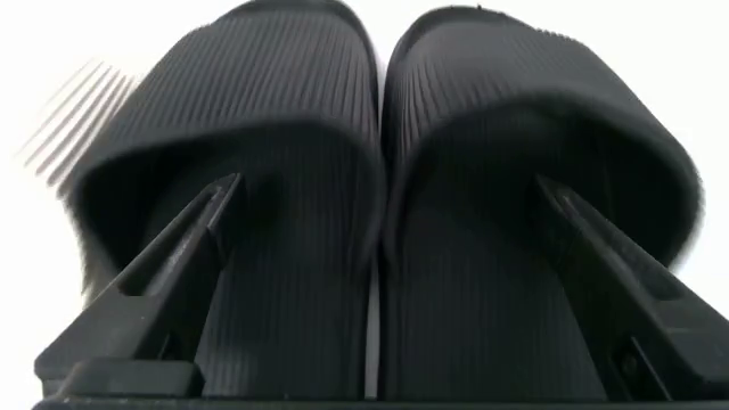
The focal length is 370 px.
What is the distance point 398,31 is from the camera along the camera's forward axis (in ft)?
0.50

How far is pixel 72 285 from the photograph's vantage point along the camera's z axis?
154 mm

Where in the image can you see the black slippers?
[374,139]

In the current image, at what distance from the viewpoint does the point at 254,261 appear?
0.13 m

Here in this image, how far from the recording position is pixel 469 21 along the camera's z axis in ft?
0.46
